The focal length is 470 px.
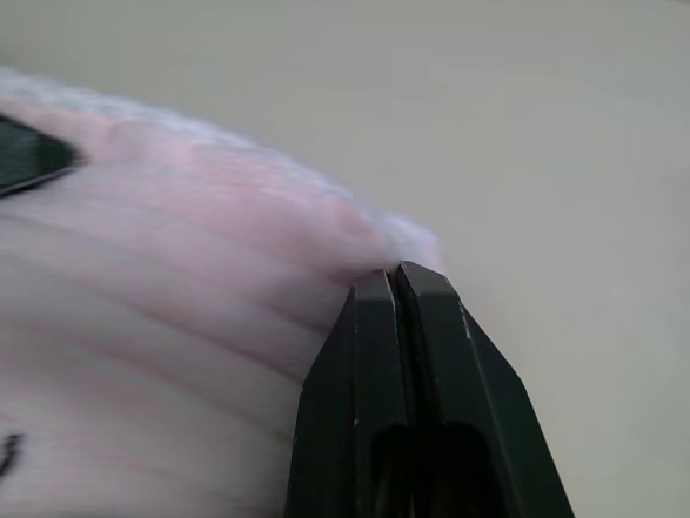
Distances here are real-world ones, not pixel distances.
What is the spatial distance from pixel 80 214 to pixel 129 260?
1.7 cm

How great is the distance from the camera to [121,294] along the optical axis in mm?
85

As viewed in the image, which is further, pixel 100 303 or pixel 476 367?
pixel 100 303

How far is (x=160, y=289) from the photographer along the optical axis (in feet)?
0.287

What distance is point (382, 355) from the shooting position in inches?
2.53

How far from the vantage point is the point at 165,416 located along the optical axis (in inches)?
2.83

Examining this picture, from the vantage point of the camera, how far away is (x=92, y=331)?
79 mm

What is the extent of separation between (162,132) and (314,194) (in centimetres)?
3.9

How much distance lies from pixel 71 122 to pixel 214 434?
0.083 metres

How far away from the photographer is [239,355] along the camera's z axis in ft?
0.269

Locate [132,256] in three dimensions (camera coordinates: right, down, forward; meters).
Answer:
(-0.042, 0.000, 0.091)

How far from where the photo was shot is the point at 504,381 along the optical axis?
0.063 m

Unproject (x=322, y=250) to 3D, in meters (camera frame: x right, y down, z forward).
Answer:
(-0.005, -0.002, 0.099)

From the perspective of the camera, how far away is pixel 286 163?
109 millimetres

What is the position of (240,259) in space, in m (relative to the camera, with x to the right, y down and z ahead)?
(-0.021, 0.000, 0.096)

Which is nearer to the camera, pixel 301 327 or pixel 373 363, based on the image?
pixel 373 363

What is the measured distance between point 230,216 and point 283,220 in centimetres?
1.1

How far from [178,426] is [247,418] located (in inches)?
0.41

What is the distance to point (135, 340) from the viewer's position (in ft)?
0.261

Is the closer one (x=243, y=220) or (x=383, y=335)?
(x=383, y=335)

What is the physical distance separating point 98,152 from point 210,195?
3.0 centimetres
